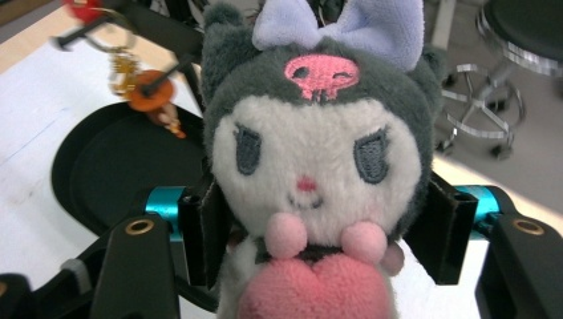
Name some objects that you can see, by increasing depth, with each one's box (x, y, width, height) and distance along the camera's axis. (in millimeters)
- black metal stand: [54, 0, 150, 113], 164 mm
- brown keychain charm: [129, 69, 57, 69], 222 mm
- black round tray: [52, 102, 164, 209], 328 mm
- black swivel stool: [437, 0, 126, 160], 1009 mm

